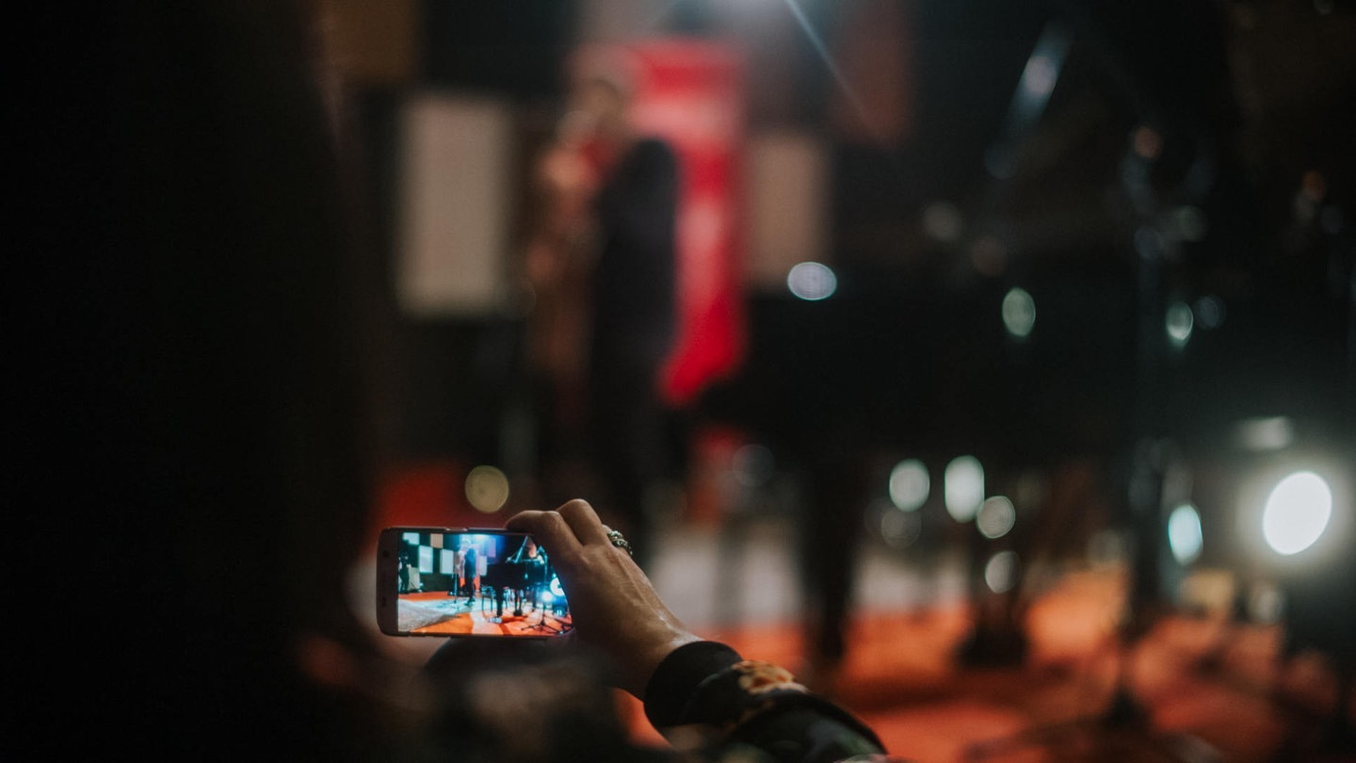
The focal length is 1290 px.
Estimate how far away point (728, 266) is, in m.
4.991
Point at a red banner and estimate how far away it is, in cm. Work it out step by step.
Position in the image: (706, 196)
Opposite edges: (685, 40), (712, 378)
Span in the image = √((712 - 685)² + (378 - 40)²) = 339 px
True span ≈ 128.7 cm
Distance from the camera = focal length × true span / span in the image = 1290 × 128.7 / 339 = 489.7 cm
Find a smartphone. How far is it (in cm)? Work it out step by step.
Position in the image: (467, 584)
Opposite edges: (378, 572), (564, 597)
Span in the image = √((564 - 378)² + (597 - 572)²) = 188 px
True span ≈ 12.8 cm
Distance from the camera = focal length × true span / span in the image = 1290 × 12.8 / 188 = 87.8 cm
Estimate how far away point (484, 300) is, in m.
4.989
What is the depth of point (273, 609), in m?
0.694
